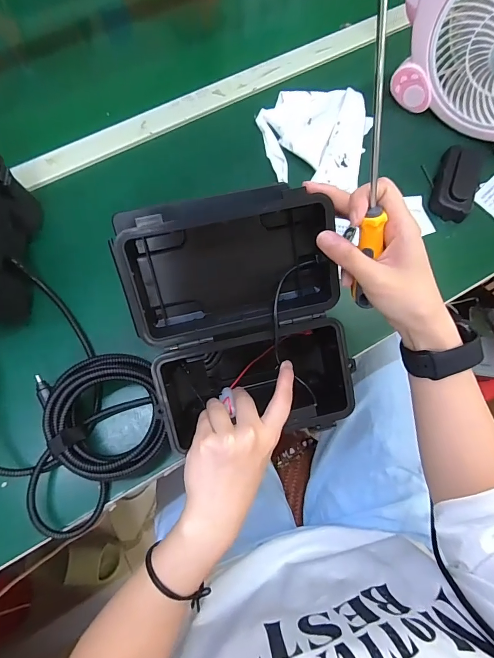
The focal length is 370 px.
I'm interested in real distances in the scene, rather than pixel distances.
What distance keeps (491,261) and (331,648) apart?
0.506 metres

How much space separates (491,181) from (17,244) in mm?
609

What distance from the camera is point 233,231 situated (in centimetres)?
37.8

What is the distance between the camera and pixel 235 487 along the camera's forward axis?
31.0 cm

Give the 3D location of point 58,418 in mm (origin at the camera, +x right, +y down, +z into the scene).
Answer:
(-185, 88, 363)

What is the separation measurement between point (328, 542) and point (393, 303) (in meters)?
0.343

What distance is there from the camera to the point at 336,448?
56.4 centimetres

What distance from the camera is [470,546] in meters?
0.317

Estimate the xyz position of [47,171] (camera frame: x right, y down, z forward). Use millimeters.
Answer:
(-264, -208, 490)

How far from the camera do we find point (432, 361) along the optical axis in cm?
30.9

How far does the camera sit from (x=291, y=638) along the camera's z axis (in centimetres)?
30.8

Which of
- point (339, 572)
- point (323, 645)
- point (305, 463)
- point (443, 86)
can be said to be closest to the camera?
point (323, 645)

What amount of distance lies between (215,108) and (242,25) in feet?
0.823

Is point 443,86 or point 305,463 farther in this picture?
point 305,463

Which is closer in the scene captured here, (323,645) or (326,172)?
(323,645)

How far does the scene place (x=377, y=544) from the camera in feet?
1.448

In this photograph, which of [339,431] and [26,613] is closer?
[339,431]

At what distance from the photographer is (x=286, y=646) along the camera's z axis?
0.971 ft

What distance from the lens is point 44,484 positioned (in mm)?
389

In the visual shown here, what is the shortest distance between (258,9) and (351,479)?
0.780 m

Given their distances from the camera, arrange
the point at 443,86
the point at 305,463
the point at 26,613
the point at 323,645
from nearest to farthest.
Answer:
the point at 323,645, the point at 443,86, the point at 305,463, the point at 26,613

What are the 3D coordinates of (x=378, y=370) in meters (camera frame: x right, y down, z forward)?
(0.196, 0.062, 0.554)

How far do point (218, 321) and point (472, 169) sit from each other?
412 mm
